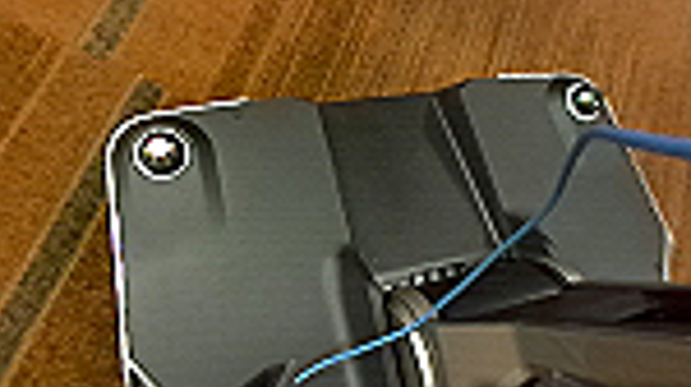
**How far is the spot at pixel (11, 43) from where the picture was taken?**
Around 68.8 cm.

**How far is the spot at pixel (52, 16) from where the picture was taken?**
Around 71.4 cm.

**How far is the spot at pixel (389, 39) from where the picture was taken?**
Around 87.3 cm.

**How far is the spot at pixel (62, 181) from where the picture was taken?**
Around 65.7 cm.

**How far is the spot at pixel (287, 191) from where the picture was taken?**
Around 45.1 cm.

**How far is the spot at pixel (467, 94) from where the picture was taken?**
Around 55.9 cm.

